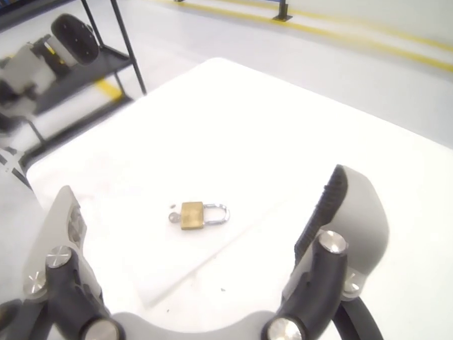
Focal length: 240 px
How wide does the small padlock measure? Report lengths in millimetres.

~44 mm

What would a ruler say the small padlock is, lengthwise? Report lengths in millimetres.

~97 mm

